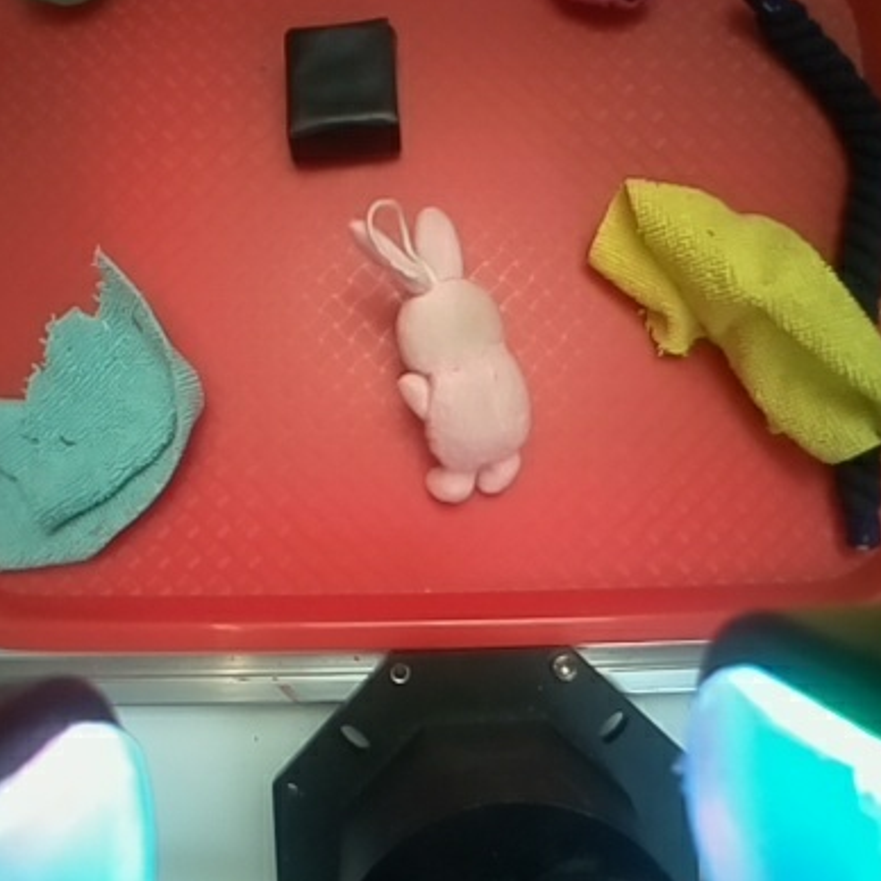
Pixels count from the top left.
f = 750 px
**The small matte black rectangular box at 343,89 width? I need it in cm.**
4.0 centimetres

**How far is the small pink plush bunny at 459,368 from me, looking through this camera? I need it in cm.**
24.9 centimetres

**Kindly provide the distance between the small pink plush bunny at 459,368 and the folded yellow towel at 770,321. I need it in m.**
0.105 metres

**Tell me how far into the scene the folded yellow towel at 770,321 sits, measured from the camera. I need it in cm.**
24.6 centimetres

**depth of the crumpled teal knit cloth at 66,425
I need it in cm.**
27.0 centimetres

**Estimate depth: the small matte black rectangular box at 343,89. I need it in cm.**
27.0 centimetres

